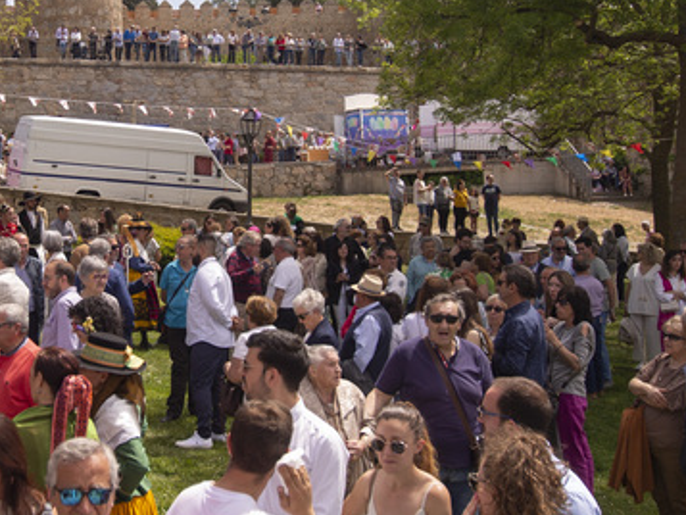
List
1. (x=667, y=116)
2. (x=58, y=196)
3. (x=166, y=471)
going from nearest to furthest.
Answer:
(x=166, y=471) → (x=667, y=116) → (x=58, y=196)

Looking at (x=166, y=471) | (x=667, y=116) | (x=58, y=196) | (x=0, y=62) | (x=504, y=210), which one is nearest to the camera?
(x=166, y=471)

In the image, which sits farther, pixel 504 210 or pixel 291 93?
pixel 291 93

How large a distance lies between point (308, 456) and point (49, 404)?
3.26ft

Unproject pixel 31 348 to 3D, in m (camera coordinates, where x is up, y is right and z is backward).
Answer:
(-0.41, -1.39, -4.63)

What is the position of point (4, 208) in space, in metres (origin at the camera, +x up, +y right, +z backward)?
(0.53, -3.73, -11.30)

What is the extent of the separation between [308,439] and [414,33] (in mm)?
11820

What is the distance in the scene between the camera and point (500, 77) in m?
14.5

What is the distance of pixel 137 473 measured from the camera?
373cm

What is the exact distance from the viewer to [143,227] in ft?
42.3

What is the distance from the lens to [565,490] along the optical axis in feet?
11.4

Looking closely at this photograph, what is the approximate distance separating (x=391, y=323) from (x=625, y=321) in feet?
17.2

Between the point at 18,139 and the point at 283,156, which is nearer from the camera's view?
the point at 18,139

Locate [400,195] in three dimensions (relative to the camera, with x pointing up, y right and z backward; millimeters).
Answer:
(1489, 1243, -25367)

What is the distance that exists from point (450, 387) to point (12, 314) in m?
2.26

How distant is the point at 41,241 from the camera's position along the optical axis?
1251cm

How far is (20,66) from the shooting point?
125 feet

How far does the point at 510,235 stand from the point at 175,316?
7.78m

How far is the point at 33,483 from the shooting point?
143 inches

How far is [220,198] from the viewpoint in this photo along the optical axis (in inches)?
1008

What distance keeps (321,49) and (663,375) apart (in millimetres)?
39552

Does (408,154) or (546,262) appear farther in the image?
(408,154)

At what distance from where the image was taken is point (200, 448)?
8.30 meters
